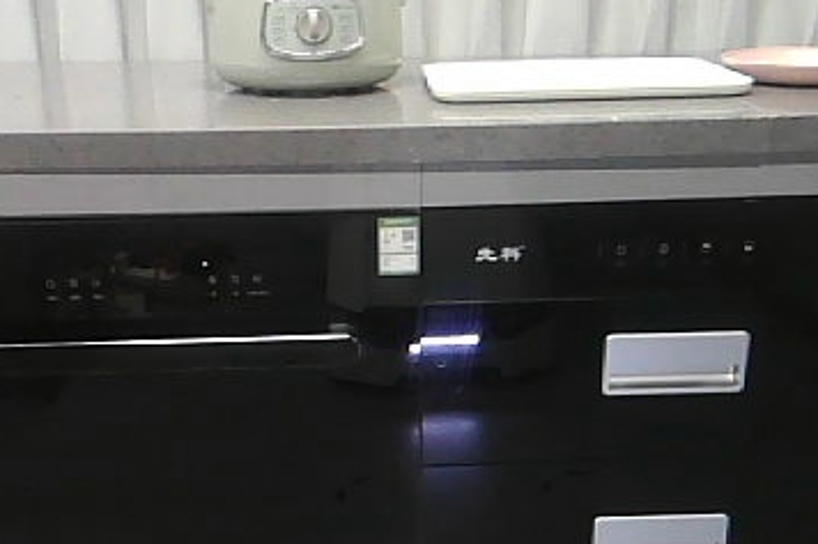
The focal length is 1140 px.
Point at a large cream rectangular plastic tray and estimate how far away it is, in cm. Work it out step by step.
Pixel: (653, 76)
Endpoints: (428, 82), (743, 74)
Apparent size = sqrt((743 - 428)**2 + (82 - 74)**2) = 315 px
Physical size ~ 37.8 cm
Distance = focal length * physical size / apparent size = 1140 * 37.8 / 315 = 136.8 cm
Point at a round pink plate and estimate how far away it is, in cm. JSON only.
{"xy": [766, 65], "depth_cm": 138.7}
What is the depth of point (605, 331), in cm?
128.2
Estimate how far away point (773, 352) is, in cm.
130.3
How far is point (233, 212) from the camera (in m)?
1.22
